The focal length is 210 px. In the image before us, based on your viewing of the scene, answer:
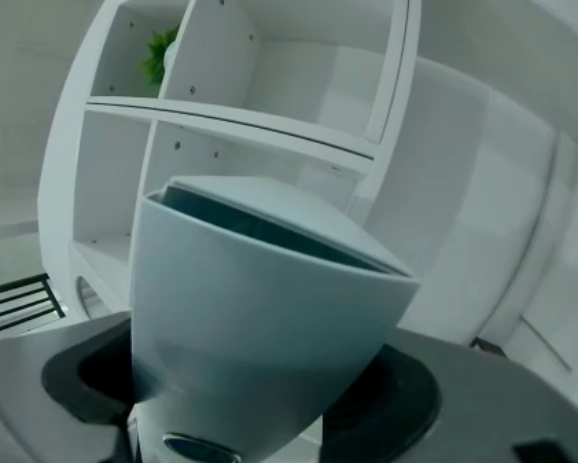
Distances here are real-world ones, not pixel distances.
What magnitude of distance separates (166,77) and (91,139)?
34.0 centimetres

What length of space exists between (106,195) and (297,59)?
64.2cm

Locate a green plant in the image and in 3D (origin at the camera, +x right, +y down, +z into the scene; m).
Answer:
(154,52), at (-0.257, -0.376, 0.278)

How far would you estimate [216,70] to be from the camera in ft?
1.023

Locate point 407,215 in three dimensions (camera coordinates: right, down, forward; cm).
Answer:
(23.9, -2.9, 41.2)

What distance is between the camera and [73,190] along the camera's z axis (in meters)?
0.354

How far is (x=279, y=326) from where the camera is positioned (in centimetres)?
5.4

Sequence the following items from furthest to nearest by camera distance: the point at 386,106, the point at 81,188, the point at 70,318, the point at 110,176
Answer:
the point at 70,318 > the point at 110,176 > the point at 81,188 > the point at 386,106

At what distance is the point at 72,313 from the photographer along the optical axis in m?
1.156

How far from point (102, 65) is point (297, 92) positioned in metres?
0.485

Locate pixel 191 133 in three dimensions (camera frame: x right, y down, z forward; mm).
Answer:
(-175, -184, 331)

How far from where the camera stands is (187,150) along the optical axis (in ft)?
1.116

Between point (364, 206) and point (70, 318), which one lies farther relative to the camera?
point (70, 318)

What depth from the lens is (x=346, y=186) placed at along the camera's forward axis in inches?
16.33

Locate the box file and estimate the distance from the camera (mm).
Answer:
(257, 302), 52 mm

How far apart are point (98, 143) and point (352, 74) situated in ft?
2.123

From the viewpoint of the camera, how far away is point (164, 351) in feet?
0.186

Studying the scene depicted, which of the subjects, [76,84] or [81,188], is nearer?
[81,188]

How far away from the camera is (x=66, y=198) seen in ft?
2.658
